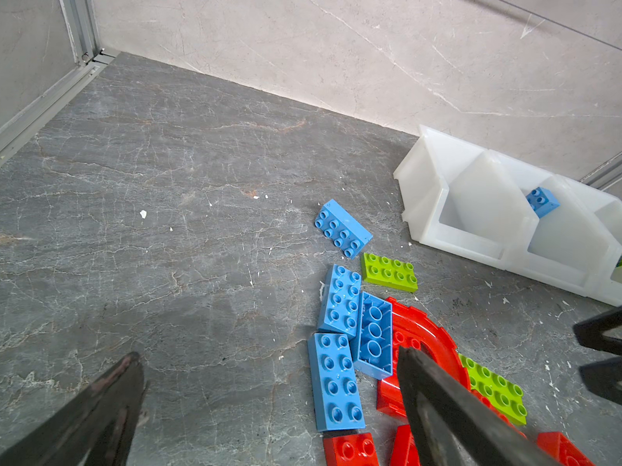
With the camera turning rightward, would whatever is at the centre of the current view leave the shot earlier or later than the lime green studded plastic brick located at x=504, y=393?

Earlier.

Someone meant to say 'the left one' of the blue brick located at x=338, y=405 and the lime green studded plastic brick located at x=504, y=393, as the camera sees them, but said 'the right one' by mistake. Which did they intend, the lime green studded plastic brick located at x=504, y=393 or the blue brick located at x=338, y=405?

The blue brick.

